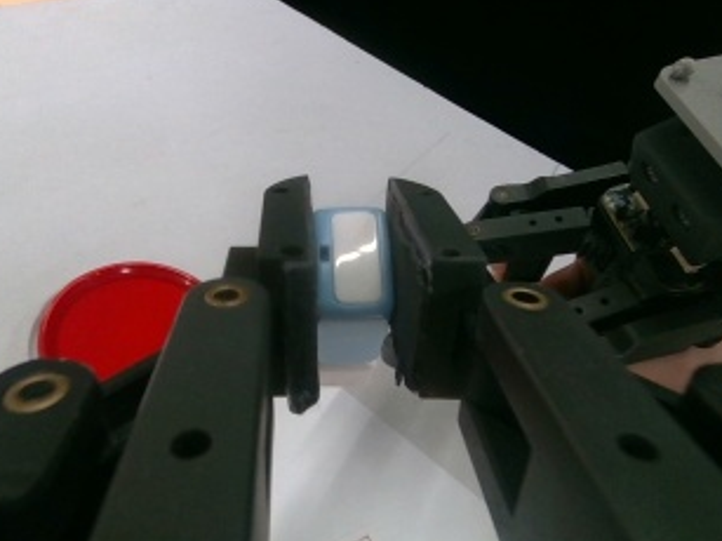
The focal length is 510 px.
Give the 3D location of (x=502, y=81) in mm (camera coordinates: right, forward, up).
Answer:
(190, 715, 259)

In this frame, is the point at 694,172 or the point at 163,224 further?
the point at 163,224

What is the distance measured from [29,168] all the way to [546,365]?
0.28 meters

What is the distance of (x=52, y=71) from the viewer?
30.9cm

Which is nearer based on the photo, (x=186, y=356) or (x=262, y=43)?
(x=186, y=356)

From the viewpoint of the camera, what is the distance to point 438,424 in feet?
0.79

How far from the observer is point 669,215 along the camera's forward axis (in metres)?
0.18

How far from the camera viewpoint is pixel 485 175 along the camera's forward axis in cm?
42.0

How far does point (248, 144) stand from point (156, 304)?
15.7 cm

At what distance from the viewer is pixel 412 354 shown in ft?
0.30

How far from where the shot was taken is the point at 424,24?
2.252ft

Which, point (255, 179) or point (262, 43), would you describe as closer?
point (255, 179)

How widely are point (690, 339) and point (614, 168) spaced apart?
0.07 m

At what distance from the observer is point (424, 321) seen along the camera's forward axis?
0.09 metres

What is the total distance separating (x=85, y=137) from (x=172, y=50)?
135 mm

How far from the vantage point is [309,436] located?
0.21 meters

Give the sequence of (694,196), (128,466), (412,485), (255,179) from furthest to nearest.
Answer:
(255,179) > (412,485) > (694,196) > (128,466)

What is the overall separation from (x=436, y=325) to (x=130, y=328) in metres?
0.15

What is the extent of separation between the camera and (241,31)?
441 mm

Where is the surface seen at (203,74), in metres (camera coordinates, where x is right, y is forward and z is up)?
(-0.119, 0.372, 0.147)

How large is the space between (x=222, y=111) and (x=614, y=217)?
25.9cm

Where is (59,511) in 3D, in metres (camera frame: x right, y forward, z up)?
(-0.032, 0.051, -0.026)

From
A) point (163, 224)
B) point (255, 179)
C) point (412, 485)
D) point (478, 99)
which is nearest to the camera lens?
point (412, 485)
